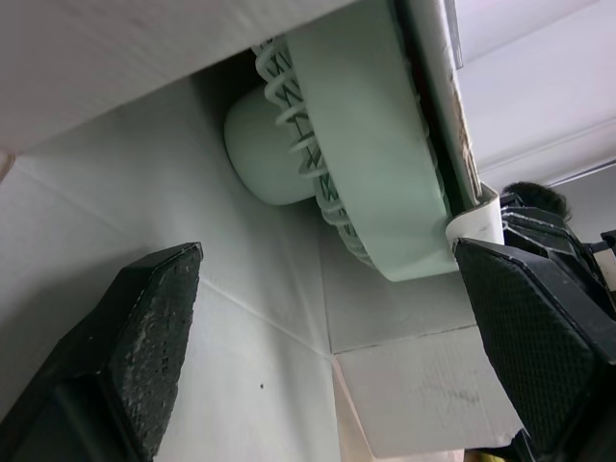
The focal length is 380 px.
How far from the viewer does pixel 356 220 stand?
10.2 centimetres

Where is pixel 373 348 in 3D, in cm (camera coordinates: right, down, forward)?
(2.9, 5.3, 17.5)

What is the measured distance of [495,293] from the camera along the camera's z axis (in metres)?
0.081

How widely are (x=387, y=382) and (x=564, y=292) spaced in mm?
130

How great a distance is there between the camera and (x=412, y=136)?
0.084m

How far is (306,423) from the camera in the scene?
14.7 centimetres

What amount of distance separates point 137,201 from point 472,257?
0.084 metres

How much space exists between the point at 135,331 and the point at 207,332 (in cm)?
4.4

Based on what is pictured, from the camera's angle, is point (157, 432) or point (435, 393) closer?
point (157, 432)

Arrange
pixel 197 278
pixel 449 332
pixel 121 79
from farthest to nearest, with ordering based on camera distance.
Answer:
pixel 449 332
pixel 197 278
pixel 121 79

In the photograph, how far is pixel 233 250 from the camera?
0.132 meters

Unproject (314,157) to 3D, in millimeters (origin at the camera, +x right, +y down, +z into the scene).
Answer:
(1, -20, 99)

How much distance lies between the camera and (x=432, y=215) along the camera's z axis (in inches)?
3.87

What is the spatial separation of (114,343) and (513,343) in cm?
7.3

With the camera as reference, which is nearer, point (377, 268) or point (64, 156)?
point (64, 156)

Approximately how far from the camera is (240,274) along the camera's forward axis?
133 millimetres

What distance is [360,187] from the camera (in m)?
0.094

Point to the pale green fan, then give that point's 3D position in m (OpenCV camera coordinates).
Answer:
[358, 165], at (0.011, -0.017, 0.090)
